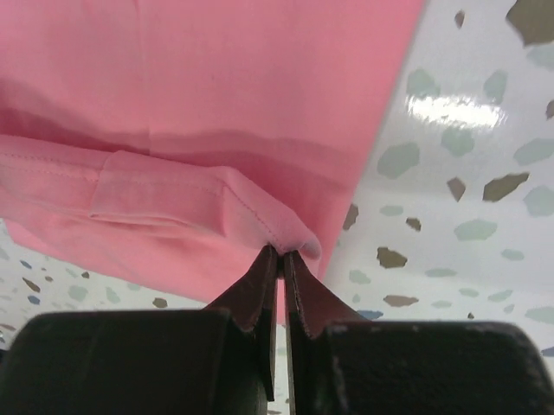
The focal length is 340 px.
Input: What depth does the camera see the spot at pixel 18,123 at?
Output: 18.0 centimeters
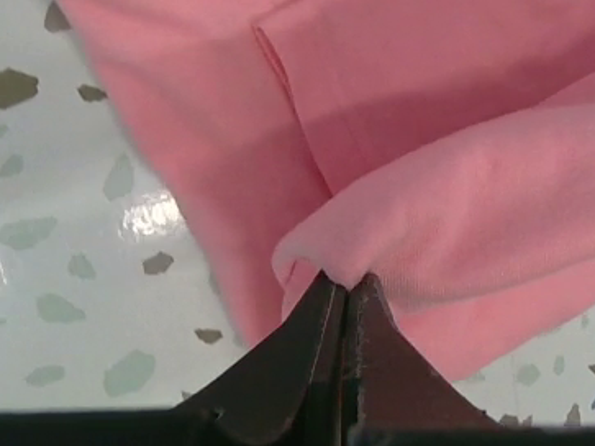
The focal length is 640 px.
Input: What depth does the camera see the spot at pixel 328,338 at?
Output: 10.1 centimeters
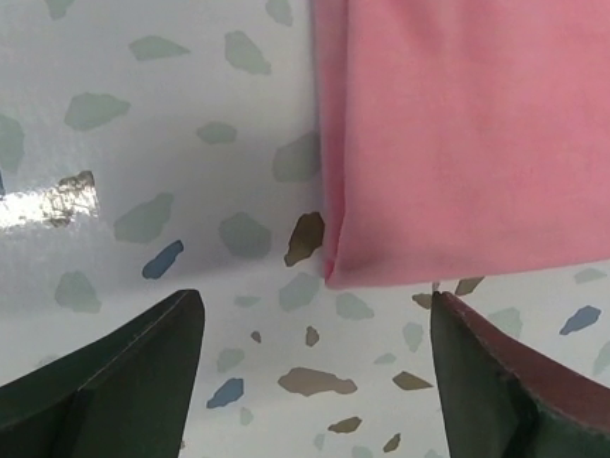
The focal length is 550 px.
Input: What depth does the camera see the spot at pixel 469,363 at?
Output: 10.4 centimeters
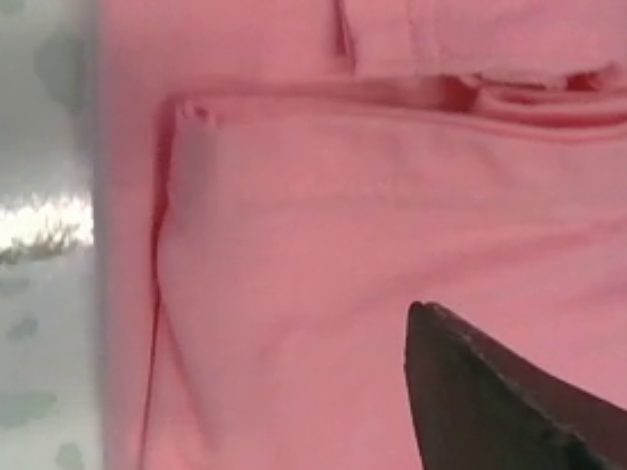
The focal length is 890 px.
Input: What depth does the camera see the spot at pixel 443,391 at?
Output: 12.7 centimeters
